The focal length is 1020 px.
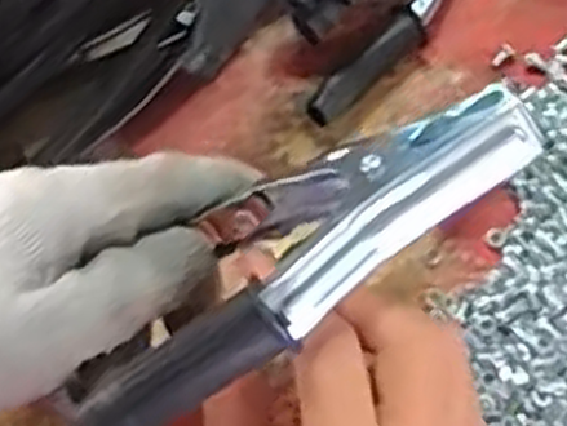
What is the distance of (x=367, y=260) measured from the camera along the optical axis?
0.917ft

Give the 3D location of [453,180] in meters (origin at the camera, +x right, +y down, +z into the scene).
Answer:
(0.047, -0.009, 0.282)

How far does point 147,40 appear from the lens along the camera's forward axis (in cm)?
42.6

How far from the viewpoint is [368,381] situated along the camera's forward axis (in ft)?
0.969

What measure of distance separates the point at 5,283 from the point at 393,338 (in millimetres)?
113

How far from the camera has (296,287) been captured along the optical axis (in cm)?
27.5

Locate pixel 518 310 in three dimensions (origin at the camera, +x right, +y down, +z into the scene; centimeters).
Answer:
(9.5, 3.9, 41.6)

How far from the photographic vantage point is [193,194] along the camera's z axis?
0.323 metres

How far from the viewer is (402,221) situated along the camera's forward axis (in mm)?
282

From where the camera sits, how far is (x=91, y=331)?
1.009 feet

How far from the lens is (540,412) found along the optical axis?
40.8 centimetres

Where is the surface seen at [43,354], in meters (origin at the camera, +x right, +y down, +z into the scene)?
(-0.070, 0.040, 0.304)

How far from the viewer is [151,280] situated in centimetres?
31.5
